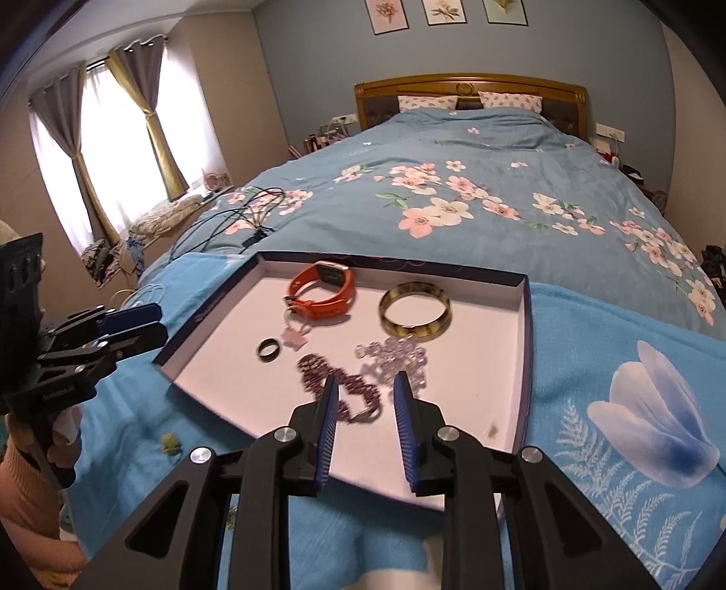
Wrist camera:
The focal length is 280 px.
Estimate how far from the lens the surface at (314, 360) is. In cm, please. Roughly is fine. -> Roughly 22 centimeters from the viewpoint.
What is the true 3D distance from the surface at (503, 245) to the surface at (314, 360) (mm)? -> About 348 millimeters apart.
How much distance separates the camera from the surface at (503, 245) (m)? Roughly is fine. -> Somewhere near 0.40 meters.
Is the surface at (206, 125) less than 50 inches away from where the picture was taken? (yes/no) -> no
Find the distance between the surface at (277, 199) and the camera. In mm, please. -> It's roughly 905 millimeters from the lens.
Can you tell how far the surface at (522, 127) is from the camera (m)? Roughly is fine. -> I'd say 1.13 meters.
